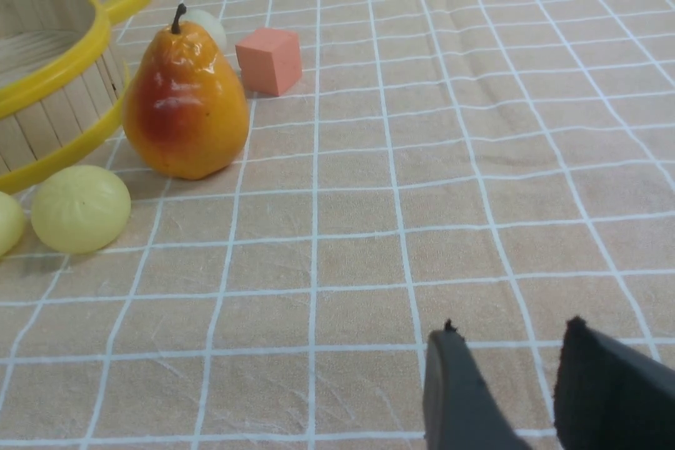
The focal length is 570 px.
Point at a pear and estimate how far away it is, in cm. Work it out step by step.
Location: (184, 105)
Edges: (137, 71), (248, 124)
Apparent size = sqrt((248 - 137)**2 + (124 - 71)**2) = 123 px
True size ~ 7.3 cm
Distance from the camera = focal length * true size / apparent size = 570 * 7.3 / 123 = 33.8 cm
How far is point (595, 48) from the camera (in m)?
0.427
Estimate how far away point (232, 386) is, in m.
0.255
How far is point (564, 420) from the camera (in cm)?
10.7
